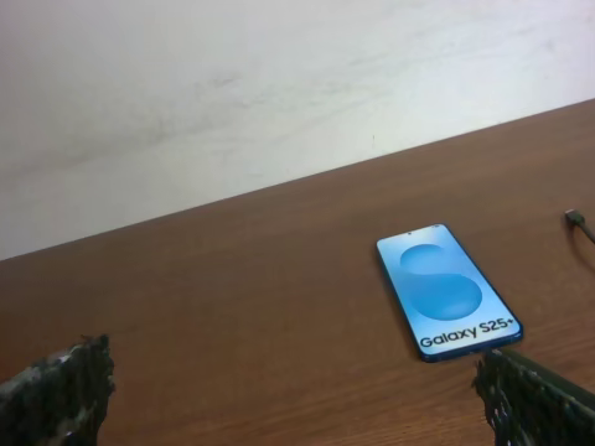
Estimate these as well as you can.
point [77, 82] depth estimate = 55.2 cm
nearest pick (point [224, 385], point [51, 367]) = point [51, 367]
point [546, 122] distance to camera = 57.5 cm
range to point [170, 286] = 46.7 cm
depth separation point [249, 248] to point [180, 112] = 8.2 cm
